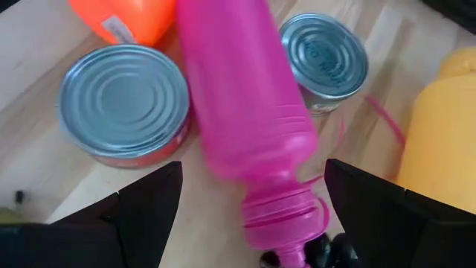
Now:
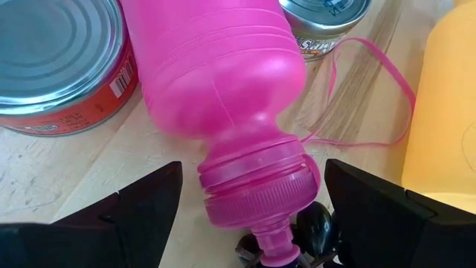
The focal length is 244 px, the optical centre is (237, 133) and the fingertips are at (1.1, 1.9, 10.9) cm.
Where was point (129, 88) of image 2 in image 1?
[185, 136]
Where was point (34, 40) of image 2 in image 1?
[130, 105]
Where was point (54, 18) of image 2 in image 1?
[143, 91]
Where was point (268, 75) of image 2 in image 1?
[290, 148]
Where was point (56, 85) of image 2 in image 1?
[143, 137]
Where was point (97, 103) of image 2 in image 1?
[166, 149]
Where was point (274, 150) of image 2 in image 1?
[293, 198]
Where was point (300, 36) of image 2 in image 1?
[311, 102]
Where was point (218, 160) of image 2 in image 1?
[253, 203]
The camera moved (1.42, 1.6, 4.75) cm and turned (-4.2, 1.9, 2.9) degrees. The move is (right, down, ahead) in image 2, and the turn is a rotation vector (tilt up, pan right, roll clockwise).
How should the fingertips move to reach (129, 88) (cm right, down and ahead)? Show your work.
Same point in image 1: (185, 136)
Lens distortion: small
Without the rotation = (185, 136) rotated by (4.2, -1.9, -2.9) degrees = (176, 121)
Disparity in x = 176 - 129 = 47 px
Pixels from centre = 176 - 237 = -61 px
Depth = (focal length * move right - pixels from centre * move ahead) / disparity = (244 * 1.42 - (-61) * 4.75) / 47 = (346.48 - (-289.75)) / 47 = 636.23 / 47 = 13.5 cm
Right of the camera = (x - centre x) * depth / focal length = (129 - 237) * 13.5 / 244 = -6.0 cm
Down from the camera = (y - centre y) * depth / focal length = (88 - 133) * 13.5 / 244 = -2.5 cm
From the fingertips = (right, down, depth) - fingertips = (-6.0, -2.5, 13.5) - (1.1, 1.9, 10.9) = (-7.1, -4.4, 2.6) cm
Between the fingers? no
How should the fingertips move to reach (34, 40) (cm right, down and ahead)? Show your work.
Same point in image 1: (130, 105)
Lens distortion: small
Without the rotation = (130, 105) rotated by (4.2, -1.9, -2.9) degrees = (117, 92)
Disparity in x = 117 - 34 = 83 px
Pixels from centre = 117 - 237 = -120 px
Depth = (focal length * move right - pixels from centre * move ahead) / disparity = (244 * 1.42 - (-120) * 4.75) / 83 = (346.48 - (-570)) / 83 = 916.48 / 83 = 11.0 cm
Right of the camera = (x - centre x) * depth / focal length = (34 - 237) * 11.0 / 244 = -9.2 cm
Down from the camera = (y - centre y) * depth / focal length = (40 - 133) * 11.0 / 244 = -4.2 cm
From the fingertips = (right, down, depth) - fingertips = (-9.2, -4.2, 11.0) - (1.1, 1.9, 10.9) = (-10.3, -6.1, 0.1) cm
Between the fingers? no
